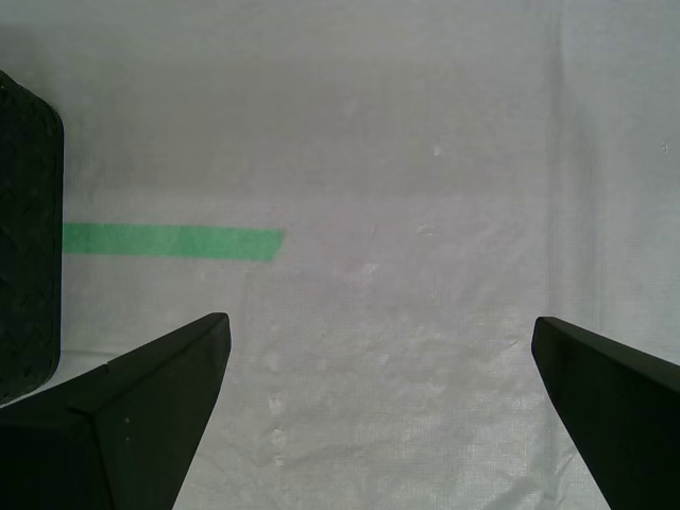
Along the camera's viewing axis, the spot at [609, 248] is 0.242 m out.
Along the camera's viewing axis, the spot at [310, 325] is 0.237 m out.
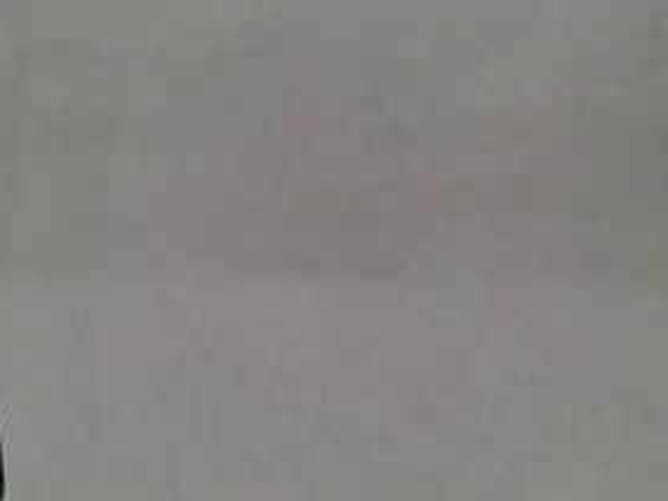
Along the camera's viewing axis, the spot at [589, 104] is 0.249 m out.
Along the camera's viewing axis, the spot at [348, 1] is 0.250 m out.
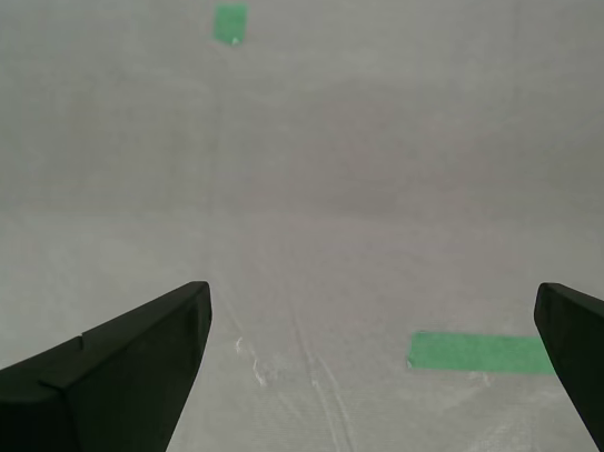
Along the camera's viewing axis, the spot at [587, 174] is 0.224 m out.
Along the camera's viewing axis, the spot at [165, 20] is 0.255 m out.
